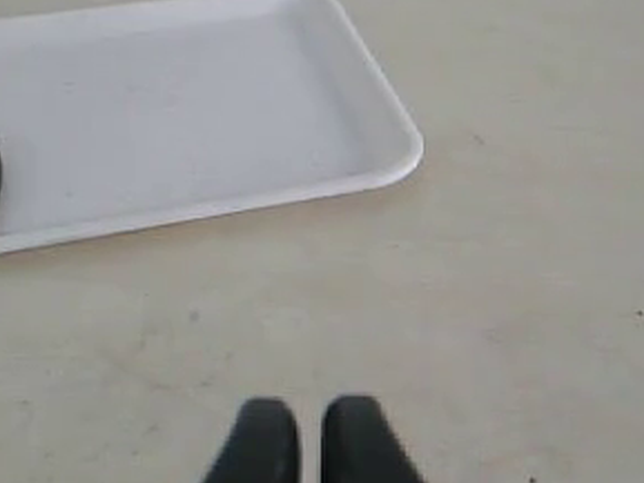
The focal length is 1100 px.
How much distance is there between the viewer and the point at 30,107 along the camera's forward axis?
1.652 ft

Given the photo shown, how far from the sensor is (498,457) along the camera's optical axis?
33.7 cm

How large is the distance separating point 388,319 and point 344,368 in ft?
0.09

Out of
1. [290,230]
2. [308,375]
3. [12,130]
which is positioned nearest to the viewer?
[308,375]

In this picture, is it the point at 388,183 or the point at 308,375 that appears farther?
the point at 388,183

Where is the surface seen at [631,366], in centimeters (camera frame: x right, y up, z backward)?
(10.2, -4.1, -36.6)

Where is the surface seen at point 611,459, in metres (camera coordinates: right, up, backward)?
(0.087, -0.065, -0.336)

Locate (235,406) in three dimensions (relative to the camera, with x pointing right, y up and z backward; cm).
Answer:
(-2.8, -5.3, -35.6)

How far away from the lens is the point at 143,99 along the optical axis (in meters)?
0.51

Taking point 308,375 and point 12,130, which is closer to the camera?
point 308,375

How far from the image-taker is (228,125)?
487 mm

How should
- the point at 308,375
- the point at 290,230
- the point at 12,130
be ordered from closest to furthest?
the point at 308,375 → the point at 290,230 → the point at 12,130

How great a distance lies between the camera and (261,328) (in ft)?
1.26

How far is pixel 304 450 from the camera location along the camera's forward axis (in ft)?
0.34

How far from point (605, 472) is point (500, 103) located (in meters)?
0.21

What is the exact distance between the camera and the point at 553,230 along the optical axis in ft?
1.39

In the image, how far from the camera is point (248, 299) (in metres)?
0.40

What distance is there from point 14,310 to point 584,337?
20.1 centimetres

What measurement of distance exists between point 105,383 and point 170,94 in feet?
0.60

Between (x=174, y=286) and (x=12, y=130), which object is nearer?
(x=174, y=286)

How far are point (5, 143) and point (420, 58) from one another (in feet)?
0.66

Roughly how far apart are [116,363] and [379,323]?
0.297ft

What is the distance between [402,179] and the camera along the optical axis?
45.2 centimetres
